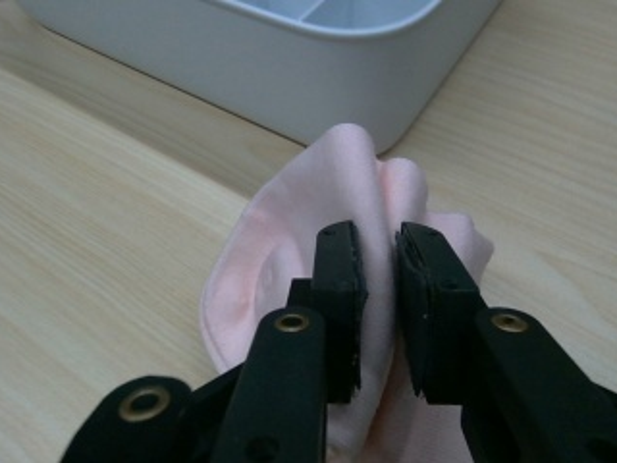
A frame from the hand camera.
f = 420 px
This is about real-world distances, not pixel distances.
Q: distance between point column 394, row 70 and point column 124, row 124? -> 166 mm.
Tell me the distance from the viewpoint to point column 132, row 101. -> 261 mm.
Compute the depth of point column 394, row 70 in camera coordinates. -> 165 mm.
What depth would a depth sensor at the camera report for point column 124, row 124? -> 252 mm.
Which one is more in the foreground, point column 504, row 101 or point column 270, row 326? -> Point column 270, row 326.
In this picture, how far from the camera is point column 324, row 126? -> 200 mm.
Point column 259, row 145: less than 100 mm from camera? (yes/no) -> No.
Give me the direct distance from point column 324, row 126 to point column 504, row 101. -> 116 mm.
